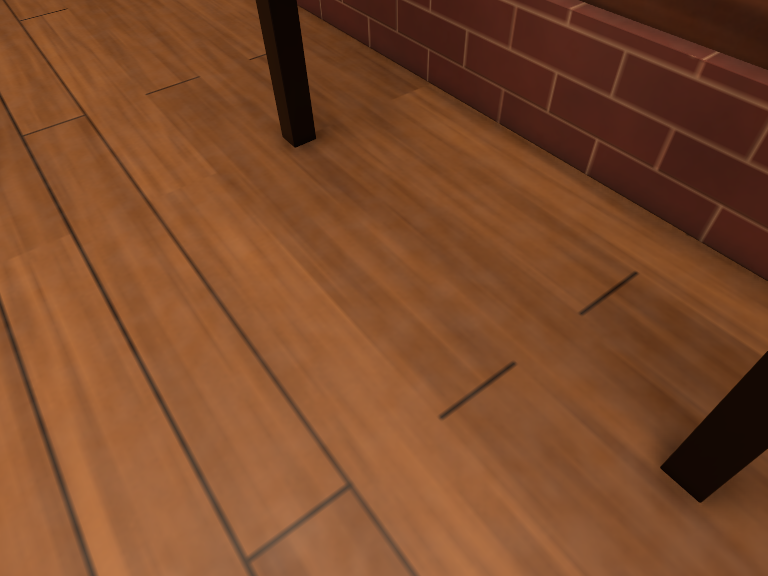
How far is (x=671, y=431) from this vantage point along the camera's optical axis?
2.019ft

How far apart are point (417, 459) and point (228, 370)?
272 mm

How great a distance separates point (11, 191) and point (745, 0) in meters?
1.181

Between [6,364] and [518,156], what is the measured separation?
880 mm

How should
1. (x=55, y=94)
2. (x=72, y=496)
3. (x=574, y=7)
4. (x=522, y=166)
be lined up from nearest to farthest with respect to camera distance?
1. (x=72, y=496)
2. (x=574, y=7)
3. (x=522, y=166)
4. (x=55, y=94)

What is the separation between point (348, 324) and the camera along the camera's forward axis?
732mm

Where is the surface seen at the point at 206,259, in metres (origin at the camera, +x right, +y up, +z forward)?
(-0.279, 0.045, 0.823)

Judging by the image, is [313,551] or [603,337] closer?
[313,551]

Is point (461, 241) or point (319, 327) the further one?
point (461, 241)

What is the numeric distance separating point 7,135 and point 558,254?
3.634 feet

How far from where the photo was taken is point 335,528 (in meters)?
0.554

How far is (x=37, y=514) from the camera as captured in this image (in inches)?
22.51

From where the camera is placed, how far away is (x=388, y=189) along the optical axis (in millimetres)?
926

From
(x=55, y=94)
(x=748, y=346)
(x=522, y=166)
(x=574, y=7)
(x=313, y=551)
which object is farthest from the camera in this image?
(x=55, y=94)

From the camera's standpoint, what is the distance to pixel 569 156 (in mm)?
948

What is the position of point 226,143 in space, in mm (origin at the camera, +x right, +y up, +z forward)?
(-311, 286, 1035)

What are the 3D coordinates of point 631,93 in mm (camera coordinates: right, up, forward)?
(376, 295, 795)

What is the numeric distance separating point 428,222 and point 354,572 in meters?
0.531

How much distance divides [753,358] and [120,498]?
0.790m

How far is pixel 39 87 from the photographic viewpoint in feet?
3.954

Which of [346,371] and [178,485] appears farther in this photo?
[346,371]

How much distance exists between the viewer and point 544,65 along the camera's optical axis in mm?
899

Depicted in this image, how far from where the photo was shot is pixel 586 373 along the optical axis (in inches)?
26.38
